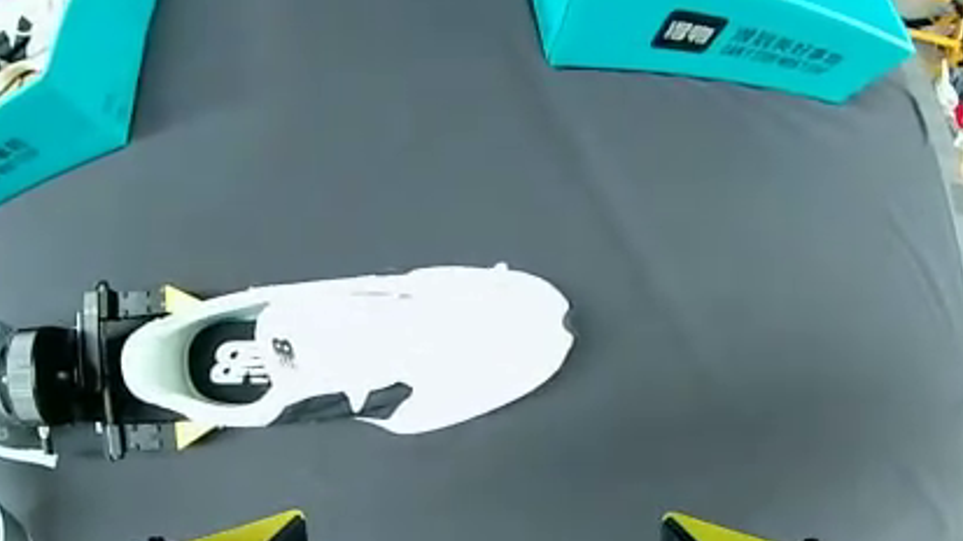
Prompt: Could you tell me the width of the shoe at (427, 350) (centimeters)?
Response: 8.2 cm.

Prompt: The black insole at (241, 388) is how far from the camera (centimeters)?
Response: 31.0 cm.

Prompt: what's the real distance the shoe at (427, 350) to the black insole at (241, 388)
Report lengths in centimeters.
Response: 13.9 cm.

